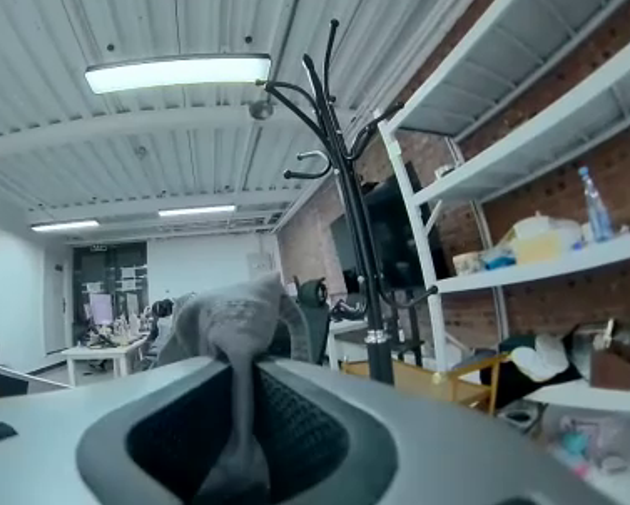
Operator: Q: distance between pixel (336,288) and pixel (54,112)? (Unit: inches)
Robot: 148.7
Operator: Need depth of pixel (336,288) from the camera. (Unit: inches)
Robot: 135.4
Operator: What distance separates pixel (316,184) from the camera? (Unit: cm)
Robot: 349.2
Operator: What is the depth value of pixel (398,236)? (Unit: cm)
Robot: 171.7
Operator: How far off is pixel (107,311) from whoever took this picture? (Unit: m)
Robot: 2.158
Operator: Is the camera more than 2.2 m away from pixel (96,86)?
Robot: No
